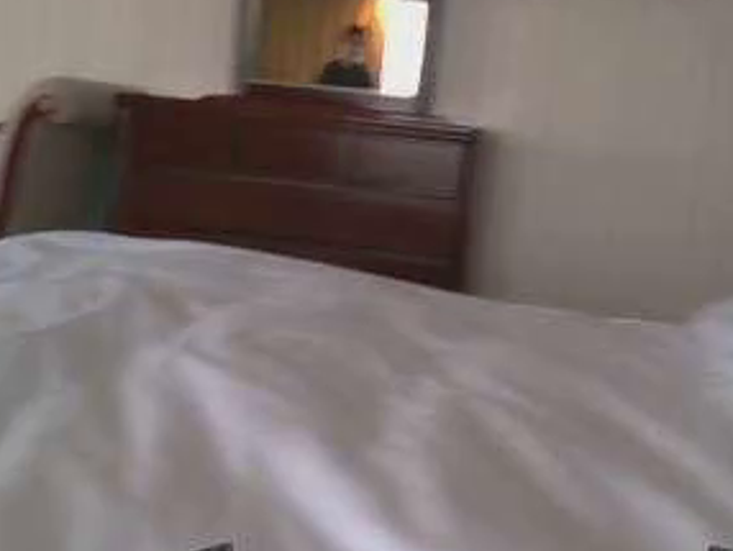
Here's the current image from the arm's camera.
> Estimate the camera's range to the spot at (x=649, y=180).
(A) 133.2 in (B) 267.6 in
(A)
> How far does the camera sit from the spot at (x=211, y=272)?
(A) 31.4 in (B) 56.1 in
(B)
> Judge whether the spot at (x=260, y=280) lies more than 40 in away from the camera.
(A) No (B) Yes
(B)
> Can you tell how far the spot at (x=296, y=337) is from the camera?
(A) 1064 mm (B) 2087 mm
(A)
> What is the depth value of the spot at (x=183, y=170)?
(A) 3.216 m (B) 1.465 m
(A)
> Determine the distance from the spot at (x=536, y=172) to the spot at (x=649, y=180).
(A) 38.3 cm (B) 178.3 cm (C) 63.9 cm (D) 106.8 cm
(A)
